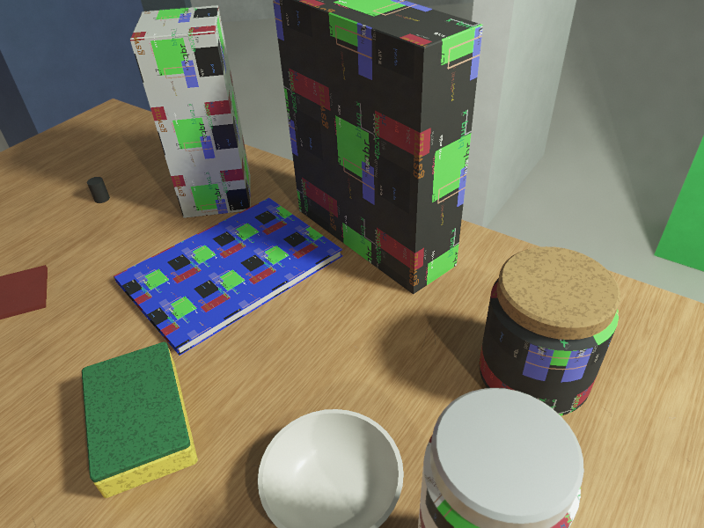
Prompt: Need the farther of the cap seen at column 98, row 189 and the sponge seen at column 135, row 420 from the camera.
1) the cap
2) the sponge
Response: 1)

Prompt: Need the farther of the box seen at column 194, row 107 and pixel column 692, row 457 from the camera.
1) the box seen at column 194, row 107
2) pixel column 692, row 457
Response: 1)

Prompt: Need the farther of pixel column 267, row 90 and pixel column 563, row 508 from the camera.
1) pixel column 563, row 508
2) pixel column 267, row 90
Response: 2)

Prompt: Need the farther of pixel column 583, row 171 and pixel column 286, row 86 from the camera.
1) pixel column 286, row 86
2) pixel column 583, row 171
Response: 2)

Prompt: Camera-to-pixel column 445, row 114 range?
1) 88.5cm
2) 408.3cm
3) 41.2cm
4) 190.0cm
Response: 3)

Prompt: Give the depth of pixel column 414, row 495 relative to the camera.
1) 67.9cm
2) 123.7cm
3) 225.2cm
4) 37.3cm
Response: 4)

